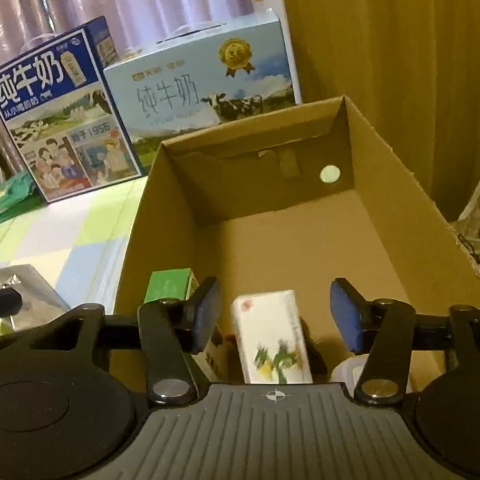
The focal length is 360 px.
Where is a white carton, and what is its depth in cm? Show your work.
Pixel: (270, 337)
Opposite edges: (237, 346), (303, 333)
Span in the image = √((303 − 237)² + (346 − 333)²) = 67 px
Actual span ≈ 4.2 cm
Distance from the camera = focal length × actual span ÷ span in the image = 360 × 4.2 ÷ 67 = 22.6 cm
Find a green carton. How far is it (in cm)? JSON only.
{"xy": [169, 285], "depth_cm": 22.6}
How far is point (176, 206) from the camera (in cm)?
38.0
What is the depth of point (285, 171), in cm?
41.4
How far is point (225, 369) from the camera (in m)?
0.276
